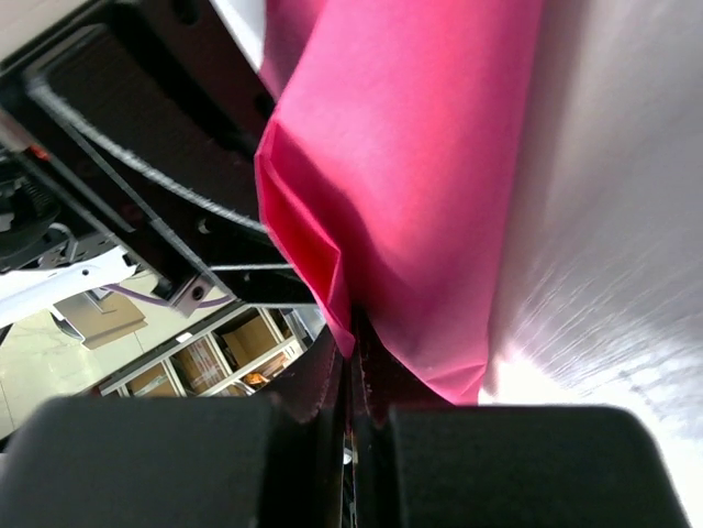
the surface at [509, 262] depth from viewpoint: 10.5 cm
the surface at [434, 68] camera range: 7.5 cm
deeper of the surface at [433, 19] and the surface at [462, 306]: The surface at [462, 306]
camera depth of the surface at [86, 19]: 10.1 cm
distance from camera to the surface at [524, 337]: 11.7 cm
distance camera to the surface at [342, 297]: 12.1 cm
